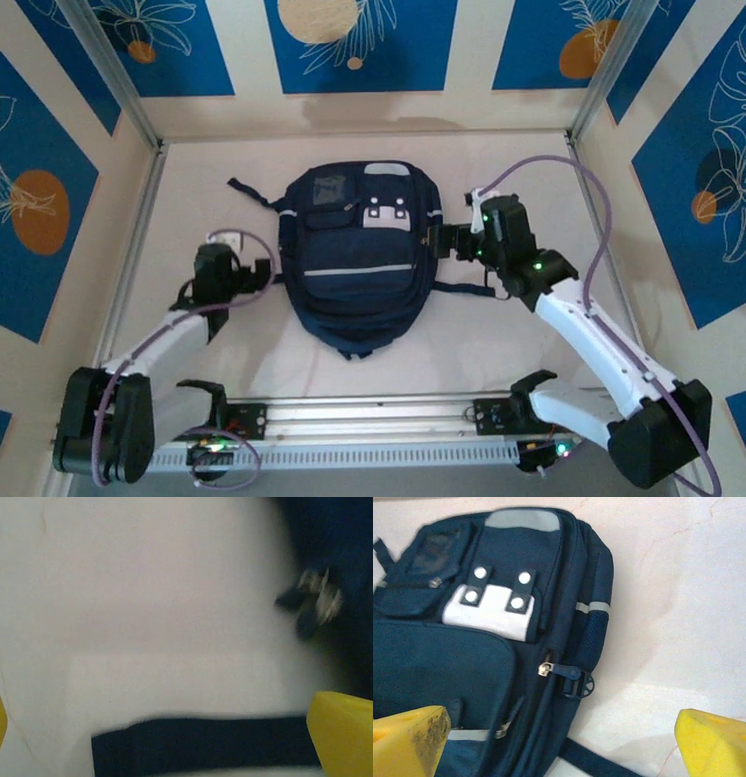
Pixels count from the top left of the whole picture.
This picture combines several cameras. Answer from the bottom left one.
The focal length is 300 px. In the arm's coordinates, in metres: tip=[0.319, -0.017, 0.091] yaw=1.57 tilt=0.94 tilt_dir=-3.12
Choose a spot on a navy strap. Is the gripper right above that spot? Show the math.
Navy strap: at (205, 746)
Spot straight below the gripper: (162, 724)
Offset right in the image ≈ 0.021 m
Offset up in the image ≈ -0.011 m
Image right, in the arm's axes = (cos(yaw), sin(yaw)) = (cos(1.57), sin(1.57)) = (0.001, 1.000)
Image up, in the arm's axes = (-sin(yaw), cos(yaw)) = (-1.000, 0.001)
Move = offset right · image right + offset up · image up = 0.021 · (0.001, 1.000) + (-0.011) · (-1.000, 0.001) = (0.011, 0.021) m
New position = tip + move = (0.319, -0.017) + (0.011, 0.021) = (0.330, 0.004) m
Distance to move = √(0.011² + 0.021²) = 0.024 m
Lined up (within 0.02 m)? 0.024 ≥ 0.02, so no
